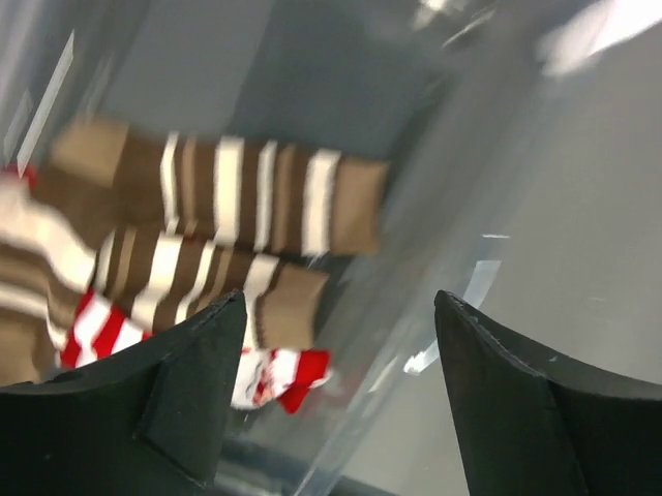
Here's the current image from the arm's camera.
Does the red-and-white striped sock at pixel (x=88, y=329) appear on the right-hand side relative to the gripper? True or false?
False
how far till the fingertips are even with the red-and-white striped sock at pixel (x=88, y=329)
About 4.1 centimetres
